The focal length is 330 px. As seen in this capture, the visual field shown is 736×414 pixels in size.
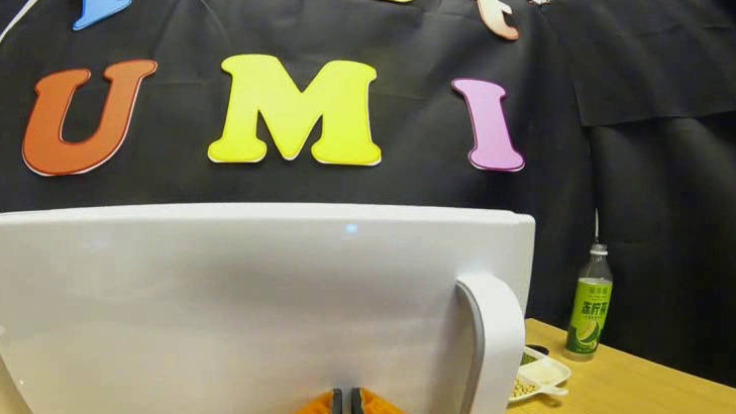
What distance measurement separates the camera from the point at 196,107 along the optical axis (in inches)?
22.50

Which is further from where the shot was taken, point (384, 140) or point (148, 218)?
point (384, 140)

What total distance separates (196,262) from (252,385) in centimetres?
6.8

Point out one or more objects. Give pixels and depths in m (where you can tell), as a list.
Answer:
- microwave oven (235, 329): 0.119 m
- bottle (589, 302): 0.399 m
- handle (494, 359)

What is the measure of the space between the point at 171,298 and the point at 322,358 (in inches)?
2.89

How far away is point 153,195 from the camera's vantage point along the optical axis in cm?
52.6

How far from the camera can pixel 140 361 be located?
0.105 meters

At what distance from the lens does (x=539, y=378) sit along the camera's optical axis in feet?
1.107

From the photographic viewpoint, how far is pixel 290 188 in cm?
62.0

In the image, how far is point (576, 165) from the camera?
2.830 ft

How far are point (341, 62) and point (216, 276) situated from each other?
0.707 meters

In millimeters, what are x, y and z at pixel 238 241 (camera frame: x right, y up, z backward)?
(-52, -15, -122)

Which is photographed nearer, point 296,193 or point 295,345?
point 295,345

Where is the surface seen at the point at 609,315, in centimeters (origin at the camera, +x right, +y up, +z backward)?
(75.9, -34.2, -74.3)

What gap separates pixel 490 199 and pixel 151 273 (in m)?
0.740

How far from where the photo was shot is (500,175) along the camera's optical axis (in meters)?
0.760

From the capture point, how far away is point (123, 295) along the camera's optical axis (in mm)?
106

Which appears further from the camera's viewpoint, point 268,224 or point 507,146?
point 507,146
